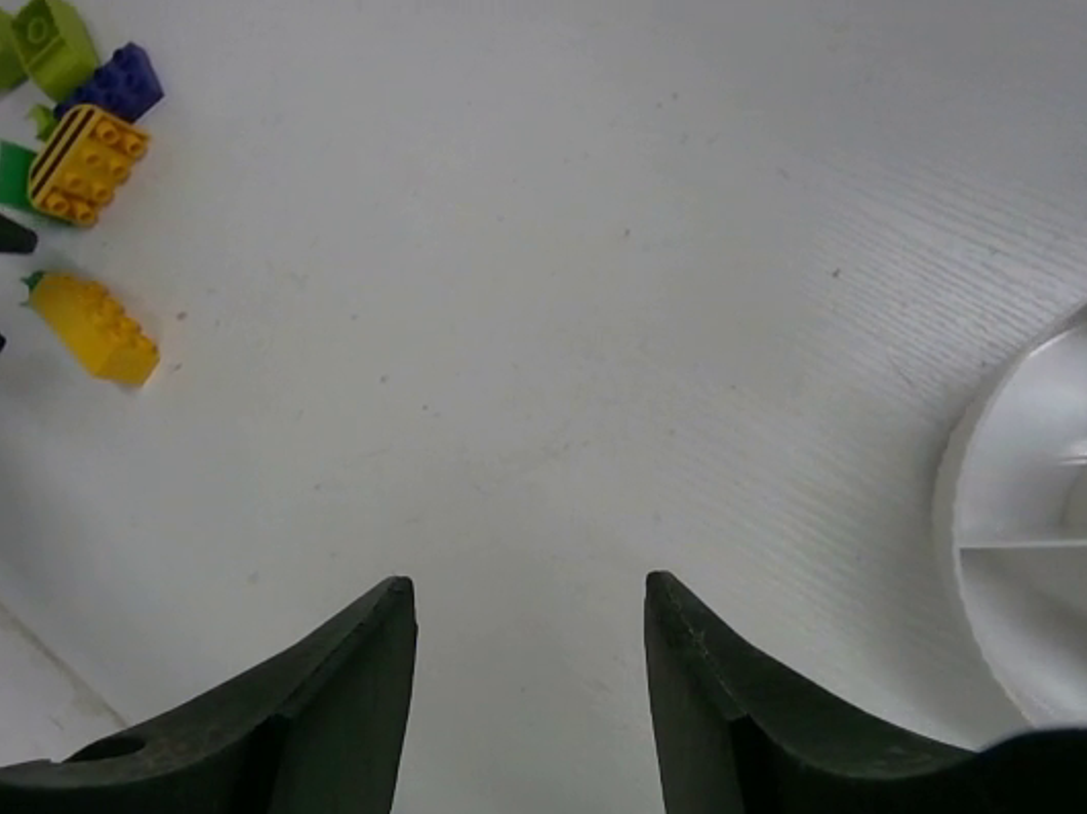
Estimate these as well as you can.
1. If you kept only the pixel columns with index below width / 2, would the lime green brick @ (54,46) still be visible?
Yes.
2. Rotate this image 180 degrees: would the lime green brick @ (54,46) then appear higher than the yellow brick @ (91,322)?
No.
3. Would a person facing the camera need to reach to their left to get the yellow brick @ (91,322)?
No.
